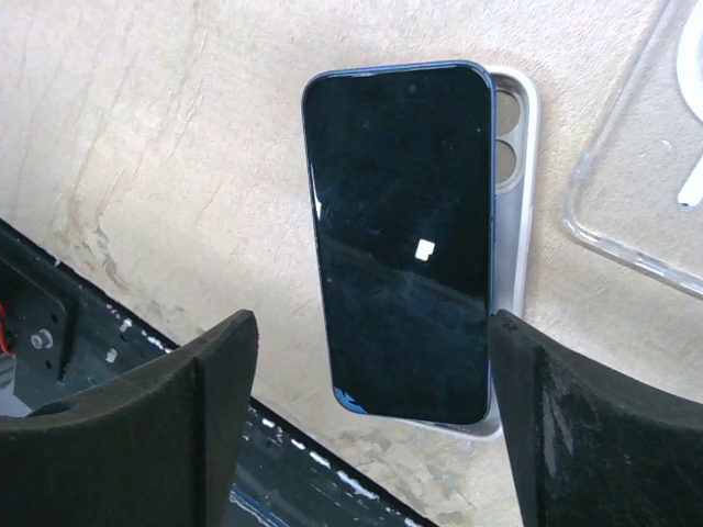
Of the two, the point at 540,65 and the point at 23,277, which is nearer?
the point at 540,65

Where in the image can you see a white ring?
[700,101]

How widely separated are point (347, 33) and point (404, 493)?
0.219 meters

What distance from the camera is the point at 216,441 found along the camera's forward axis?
0.365 ft

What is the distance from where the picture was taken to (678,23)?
144 millimetres

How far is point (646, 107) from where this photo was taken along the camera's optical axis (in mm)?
154

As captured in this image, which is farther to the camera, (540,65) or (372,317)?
(372,317)

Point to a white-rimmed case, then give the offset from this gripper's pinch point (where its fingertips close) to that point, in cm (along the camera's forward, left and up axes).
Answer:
(519, 143), offset (2.5, -5.5, 6.2)

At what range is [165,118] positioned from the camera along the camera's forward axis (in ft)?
0.809

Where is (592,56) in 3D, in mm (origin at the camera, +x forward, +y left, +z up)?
(157, -82, 70)

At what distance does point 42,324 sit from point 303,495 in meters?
0.207

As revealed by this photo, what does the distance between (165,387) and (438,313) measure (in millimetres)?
121

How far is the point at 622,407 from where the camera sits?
0.072 m

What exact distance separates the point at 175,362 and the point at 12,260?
0.961 ft

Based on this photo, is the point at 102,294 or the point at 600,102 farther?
the point at 102,294

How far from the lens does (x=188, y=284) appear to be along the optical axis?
27.1 cm

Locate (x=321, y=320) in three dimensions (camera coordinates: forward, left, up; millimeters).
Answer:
(237, 15, -28)

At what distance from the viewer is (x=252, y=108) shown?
222 millimetres

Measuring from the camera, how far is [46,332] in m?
0.323

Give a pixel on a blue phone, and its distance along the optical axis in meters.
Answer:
[400,236], 0.183 meters
